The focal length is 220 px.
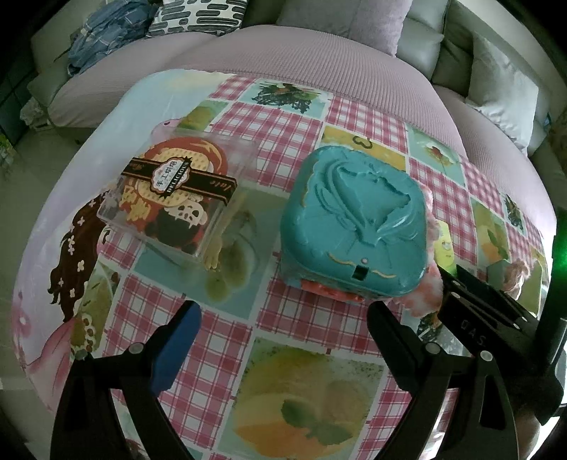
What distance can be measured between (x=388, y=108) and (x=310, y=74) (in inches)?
6.21

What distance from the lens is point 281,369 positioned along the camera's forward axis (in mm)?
147

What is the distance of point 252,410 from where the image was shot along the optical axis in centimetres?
13.2

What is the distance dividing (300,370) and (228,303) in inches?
3.04

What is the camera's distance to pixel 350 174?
107 mm

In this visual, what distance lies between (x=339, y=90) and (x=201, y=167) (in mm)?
311

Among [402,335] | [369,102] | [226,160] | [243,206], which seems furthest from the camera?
[369,102]

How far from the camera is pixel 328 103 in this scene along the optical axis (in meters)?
0.262

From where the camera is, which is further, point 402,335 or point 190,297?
point 190,297

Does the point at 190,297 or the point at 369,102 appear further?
the point at 369,102

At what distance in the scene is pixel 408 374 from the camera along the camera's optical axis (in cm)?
6.4

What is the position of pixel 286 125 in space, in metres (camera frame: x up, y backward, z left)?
(0.144, -0.236, -0.005)

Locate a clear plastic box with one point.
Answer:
(170,198)

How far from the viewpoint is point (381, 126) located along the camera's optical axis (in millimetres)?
257

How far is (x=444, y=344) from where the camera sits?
0.522 feet

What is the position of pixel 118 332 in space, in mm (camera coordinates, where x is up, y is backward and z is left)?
(-79, -140, 145)

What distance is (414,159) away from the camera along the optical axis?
0.793ft

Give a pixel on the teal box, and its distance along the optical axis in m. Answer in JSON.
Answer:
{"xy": [358, 223], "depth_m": 0.097}

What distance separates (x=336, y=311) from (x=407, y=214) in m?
0.099
